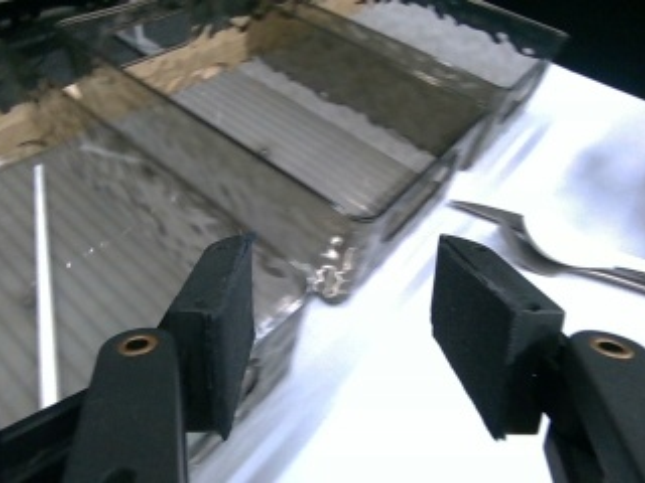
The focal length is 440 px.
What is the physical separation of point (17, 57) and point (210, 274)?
0.28 metres

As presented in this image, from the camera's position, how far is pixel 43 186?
28.6 centimetres

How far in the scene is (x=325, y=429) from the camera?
21.8 centimetres

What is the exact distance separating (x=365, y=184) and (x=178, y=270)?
0.16 meters

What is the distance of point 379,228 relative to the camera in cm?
22.9

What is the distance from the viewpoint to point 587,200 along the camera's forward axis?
371 millimetres

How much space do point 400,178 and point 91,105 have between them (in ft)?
0.79

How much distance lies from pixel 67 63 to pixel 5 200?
10.4 centimetres

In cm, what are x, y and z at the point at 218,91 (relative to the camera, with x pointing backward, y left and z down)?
(-39.4, 9.4, -13.6)

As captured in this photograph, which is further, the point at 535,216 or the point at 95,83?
the point at 535,216

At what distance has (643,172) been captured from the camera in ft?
1.35

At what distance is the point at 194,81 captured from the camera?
0.40 m

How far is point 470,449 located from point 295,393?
0.09 metres

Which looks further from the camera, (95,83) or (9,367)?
(95,83)

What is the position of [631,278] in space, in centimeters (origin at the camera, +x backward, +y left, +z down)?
(-31.2, -21.6, 2.6)

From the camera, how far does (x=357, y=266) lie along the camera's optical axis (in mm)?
243

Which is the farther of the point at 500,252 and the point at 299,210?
the point at 500,252

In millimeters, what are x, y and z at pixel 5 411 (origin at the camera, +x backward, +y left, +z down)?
(-197, 148, 80)

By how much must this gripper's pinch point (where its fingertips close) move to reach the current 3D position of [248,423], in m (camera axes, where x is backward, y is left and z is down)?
(-0.100, 0.042, 0.082)

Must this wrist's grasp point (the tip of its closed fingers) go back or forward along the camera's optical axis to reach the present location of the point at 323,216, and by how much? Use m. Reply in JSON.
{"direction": "forward", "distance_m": 0.107}

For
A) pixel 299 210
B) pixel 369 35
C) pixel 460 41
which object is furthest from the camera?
pixel 460 41

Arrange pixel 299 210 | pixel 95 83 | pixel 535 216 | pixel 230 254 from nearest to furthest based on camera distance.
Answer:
pixel 230 254, pixel 299 210, pixel 95 83, pixel 535 216

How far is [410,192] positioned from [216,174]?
114 millimetres

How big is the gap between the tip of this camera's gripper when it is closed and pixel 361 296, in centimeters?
16.2

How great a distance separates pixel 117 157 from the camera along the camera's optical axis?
24.1 centimetres

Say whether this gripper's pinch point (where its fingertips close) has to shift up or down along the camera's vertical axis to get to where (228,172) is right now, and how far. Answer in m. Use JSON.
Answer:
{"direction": "up", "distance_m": 0.048}

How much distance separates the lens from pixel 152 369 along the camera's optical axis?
0.201ft
